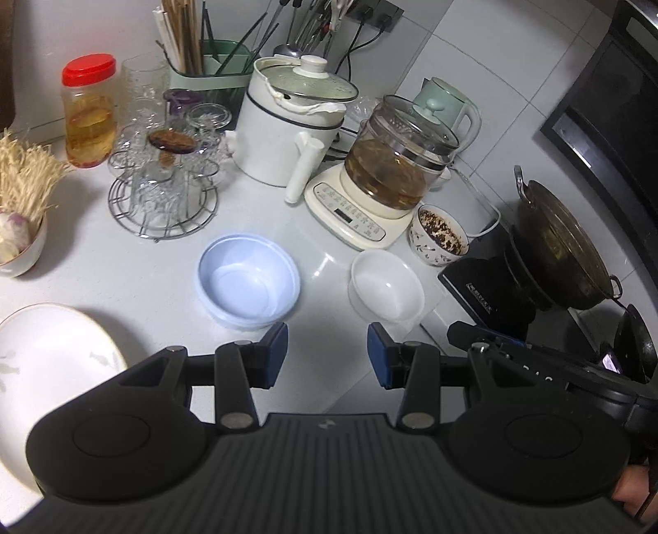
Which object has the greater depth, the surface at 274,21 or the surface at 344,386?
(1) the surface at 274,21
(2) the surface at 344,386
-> 1
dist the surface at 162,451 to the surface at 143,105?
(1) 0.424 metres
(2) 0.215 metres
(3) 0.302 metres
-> 1
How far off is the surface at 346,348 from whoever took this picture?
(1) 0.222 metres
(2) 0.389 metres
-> 2
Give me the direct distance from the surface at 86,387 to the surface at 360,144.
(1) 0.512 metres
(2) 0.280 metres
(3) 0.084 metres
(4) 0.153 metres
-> 1
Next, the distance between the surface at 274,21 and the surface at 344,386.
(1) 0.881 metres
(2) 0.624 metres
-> 2
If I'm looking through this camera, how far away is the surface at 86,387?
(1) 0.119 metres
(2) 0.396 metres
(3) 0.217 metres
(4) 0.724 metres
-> 3
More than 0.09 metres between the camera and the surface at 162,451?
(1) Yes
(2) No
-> 2
